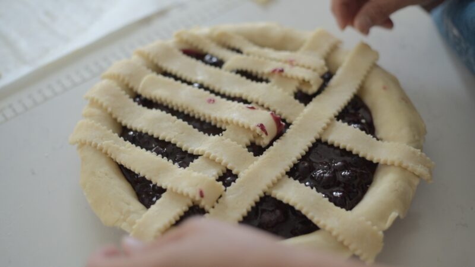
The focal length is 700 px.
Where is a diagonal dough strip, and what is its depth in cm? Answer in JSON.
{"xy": [294, 138], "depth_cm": 51.8}
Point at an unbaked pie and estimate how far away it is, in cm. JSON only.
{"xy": [252, 136], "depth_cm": 51.6}
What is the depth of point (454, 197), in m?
0.540
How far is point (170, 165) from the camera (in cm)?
49.8
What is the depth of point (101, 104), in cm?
54.5
